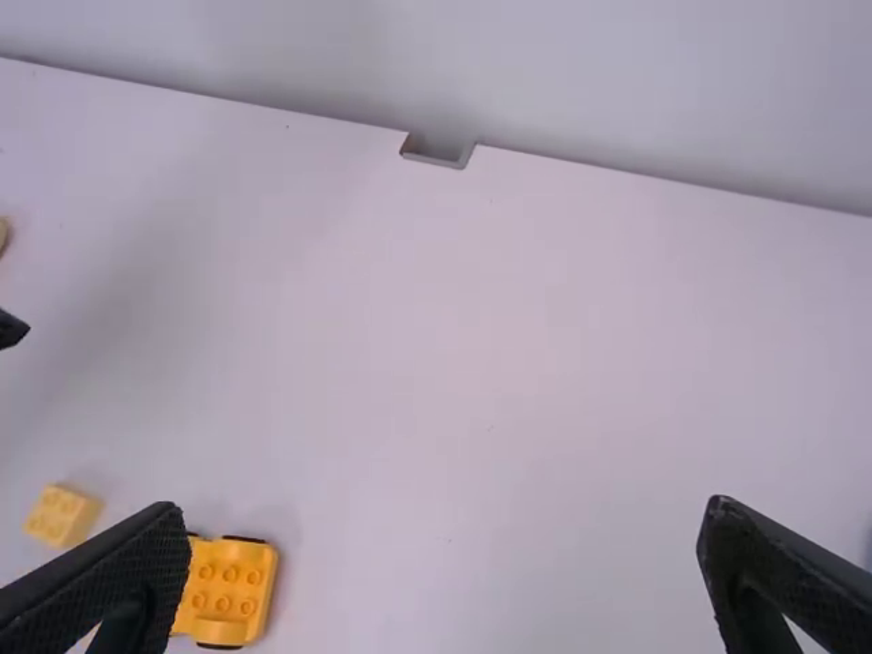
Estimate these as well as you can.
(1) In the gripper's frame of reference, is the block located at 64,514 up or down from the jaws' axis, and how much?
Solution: 19.3 cm down.
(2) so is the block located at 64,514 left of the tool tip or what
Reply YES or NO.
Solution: YES.
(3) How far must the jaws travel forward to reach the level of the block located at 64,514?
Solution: 19.6 cm forward.
